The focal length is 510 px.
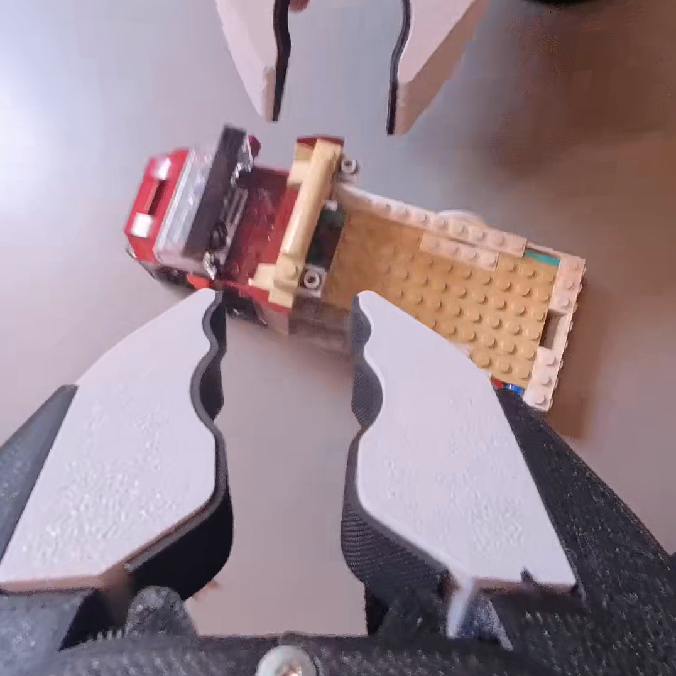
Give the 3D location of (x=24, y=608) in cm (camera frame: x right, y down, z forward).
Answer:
(-3.7, 3.2, 5.6)

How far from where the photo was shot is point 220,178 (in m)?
0.177

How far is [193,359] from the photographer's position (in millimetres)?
98

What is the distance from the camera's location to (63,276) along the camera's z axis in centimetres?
21.5

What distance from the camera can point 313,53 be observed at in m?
0.240

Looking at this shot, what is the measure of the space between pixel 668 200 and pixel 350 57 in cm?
16.0

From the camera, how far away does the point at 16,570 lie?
2.34 inches

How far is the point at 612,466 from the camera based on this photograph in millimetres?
228

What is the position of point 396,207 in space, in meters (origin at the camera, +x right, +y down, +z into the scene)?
(0.021, -0.054, 0.210)

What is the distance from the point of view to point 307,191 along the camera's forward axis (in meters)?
0.160

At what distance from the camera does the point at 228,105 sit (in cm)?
23.3

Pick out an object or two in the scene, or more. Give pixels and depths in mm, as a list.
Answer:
- half-built lego truck (346, 258): 210 mm
